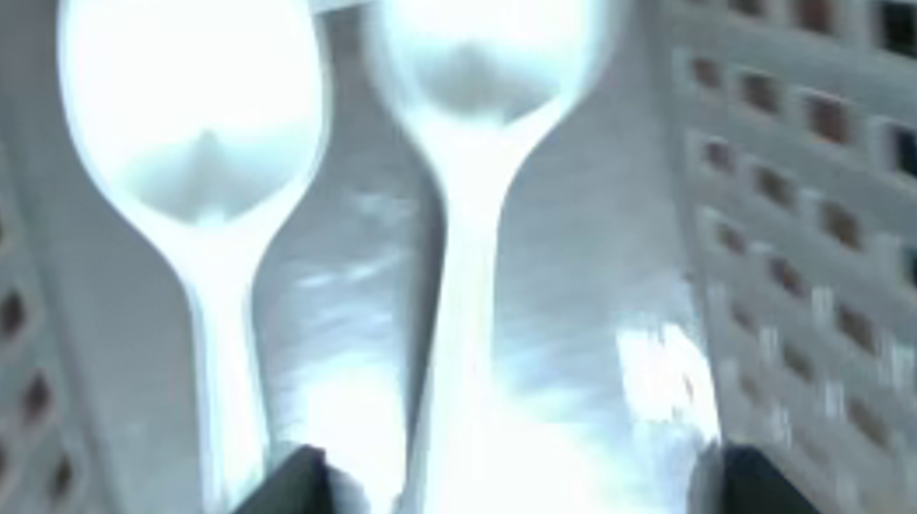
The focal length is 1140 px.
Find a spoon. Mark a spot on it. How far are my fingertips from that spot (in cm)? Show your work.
Where the fingertips would meet: at (498, 506), depth ≈ 9.5 cm
Spoon: at (197, 96), depth ≈ 17.7 cm
Ahead = object depth - fingertip depth = 17.7 - 9.5 = 8.2 cm
Right of the fingertips ≈ -4.8 cm
Down from the fingertips ≈ -3.5 cm
Straight-line distance = sqrt(ahead^2 + right^2 + down^2) = sqrt(8.2^2 + (-4.8)^2 + (-3.5)^2) = 10.1 cm
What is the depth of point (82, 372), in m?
0.18
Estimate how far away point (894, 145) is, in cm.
12.5
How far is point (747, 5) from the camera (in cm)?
15.4
